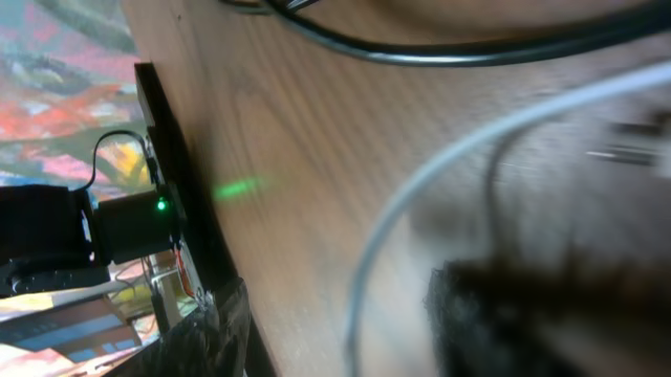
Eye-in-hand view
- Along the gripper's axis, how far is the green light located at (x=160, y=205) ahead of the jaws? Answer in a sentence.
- I'd say 213 mm.
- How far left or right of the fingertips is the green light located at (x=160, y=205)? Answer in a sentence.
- My estimate is 165 mm to the left.
